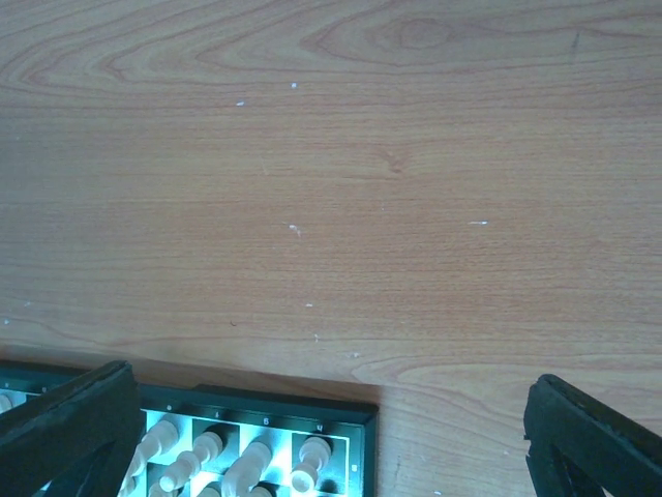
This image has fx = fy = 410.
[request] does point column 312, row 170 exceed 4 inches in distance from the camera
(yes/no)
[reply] Yes.
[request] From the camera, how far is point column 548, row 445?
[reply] 3.3 inches.
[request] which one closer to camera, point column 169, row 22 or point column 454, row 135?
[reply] Point column 454, row 135.
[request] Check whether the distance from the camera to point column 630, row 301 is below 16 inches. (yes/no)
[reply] Yes.
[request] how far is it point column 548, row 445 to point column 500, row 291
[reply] 5.6 inches.
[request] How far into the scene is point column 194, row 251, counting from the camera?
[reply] 10.2 inches.
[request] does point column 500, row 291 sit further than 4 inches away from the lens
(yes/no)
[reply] Yes.
